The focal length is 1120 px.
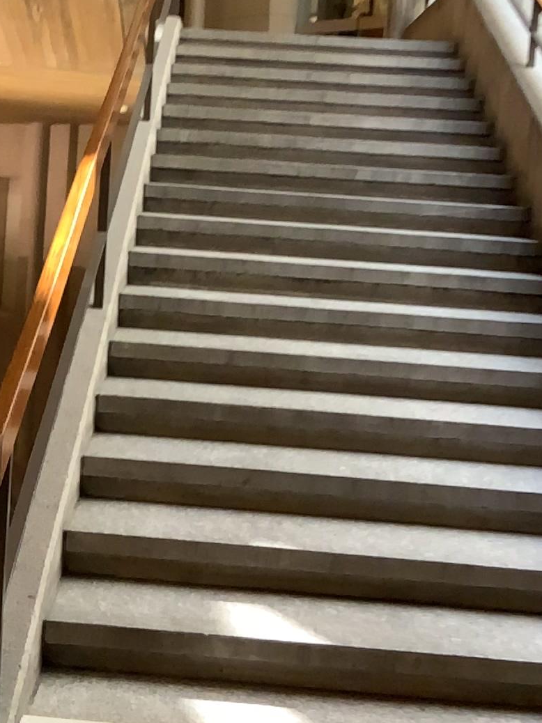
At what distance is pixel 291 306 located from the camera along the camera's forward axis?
15.7 ft

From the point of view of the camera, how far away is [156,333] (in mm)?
4537

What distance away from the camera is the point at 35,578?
10.8ft

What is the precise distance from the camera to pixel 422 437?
415cm

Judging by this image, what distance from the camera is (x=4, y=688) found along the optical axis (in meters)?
3.05

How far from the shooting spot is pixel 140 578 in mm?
3533

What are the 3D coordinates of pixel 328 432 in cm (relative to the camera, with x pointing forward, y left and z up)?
(412, -21, -25)

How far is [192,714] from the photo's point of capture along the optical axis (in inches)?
122

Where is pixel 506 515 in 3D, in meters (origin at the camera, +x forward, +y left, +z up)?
(3.89, -0.78, -0.51)

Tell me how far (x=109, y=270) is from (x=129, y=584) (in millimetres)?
1226

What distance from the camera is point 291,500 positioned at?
385cm

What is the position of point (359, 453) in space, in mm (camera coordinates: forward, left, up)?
(4070, -313, -323)

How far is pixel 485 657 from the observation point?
3.36m
